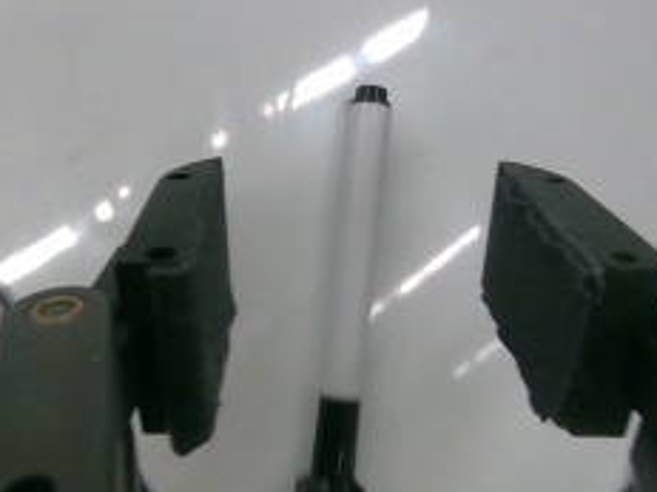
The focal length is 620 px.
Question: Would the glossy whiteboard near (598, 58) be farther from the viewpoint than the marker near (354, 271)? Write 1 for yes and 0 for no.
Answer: 1

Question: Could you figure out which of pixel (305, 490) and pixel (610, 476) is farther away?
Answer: pixel (610, 476)

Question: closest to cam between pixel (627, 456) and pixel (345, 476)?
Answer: pixel (345, 476)

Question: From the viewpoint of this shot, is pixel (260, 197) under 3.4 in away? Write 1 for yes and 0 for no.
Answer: 0

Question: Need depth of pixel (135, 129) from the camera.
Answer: ~6 in

